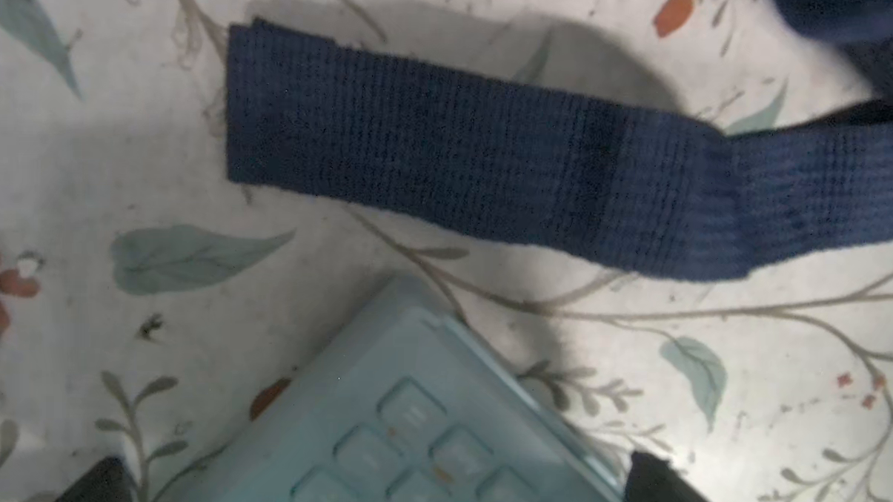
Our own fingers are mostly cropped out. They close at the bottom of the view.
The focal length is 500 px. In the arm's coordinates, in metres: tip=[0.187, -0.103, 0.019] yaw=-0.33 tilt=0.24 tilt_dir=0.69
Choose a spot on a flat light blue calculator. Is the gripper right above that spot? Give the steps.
Flat light blue calculator: at (433, 446)
Spot straight below the gripper: (369, 486)
Error right in the picture ≈ 0.012 m
Error up in the picture ≈ 0.009 m
Picture right, in the arm's axes = (cos(yaw), sin(yaw)) = (cos(-0.33), sin(-0.33)) = (0.946, -0.324)
Picture up, in the arm's axes = (-sin(yaw), cos(yaw)) = (0.324, 0.946)
Move = error right · picture right + error up · picture up = 0.012 · (0.946, -0.324) + 0.009 · (0.324, 0.946) = (0.014, 0.005) m
Goal = tip + move = (0.187, -0.103) + (0.014, 0.005) = (0.201, -0.098) m
Length of the move = √(0.014² + 0.005²) = 0.015 m
Lined up (within 0.02 m)? 0.015 < 0.02, so yes
